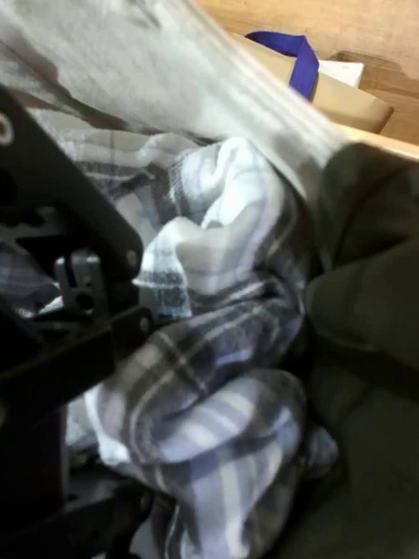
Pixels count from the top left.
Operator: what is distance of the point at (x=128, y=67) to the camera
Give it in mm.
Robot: 145 millimeters.
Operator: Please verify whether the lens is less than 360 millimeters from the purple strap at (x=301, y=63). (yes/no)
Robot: No.
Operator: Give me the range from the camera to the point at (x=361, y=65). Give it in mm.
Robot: 633 millimeters.
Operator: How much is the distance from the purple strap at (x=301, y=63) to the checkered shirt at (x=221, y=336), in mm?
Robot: 550 millimeters.
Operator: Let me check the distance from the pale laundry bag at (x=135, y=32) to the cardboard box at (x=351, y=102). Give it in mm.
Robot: 497 millimeters.
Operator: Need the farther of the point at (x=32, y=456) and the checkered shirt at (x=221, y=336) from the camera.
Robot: The checkered shirt at (x=221, y=336).
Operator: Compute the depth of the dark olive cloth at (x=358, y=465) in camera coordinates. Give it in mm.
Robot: 110 millimeters.
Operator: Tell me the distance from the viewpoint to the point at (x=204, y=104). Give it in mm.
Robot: 139 millimeters.
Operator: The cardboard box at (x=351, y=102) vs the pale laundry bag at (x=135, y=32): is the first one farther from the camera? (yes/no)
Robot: Yes.
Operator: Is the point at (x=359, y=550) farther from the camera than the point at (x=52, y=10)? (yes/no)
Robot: No.
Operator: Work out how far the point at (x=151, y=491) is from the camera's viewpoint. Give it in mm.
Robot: 129 millimeters.
